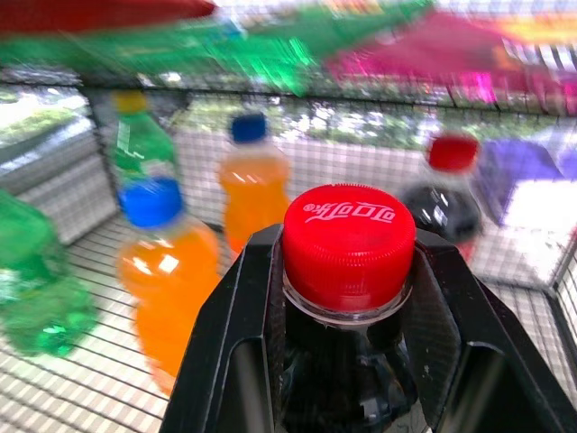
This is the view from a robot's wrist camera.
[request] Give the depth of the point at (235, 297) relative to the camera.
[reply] About 2.6 inches.
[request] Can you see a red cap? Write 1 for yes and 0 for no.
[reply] 1
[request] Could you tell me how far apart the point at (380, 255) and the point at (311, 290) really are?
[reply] About 0.6 inches.
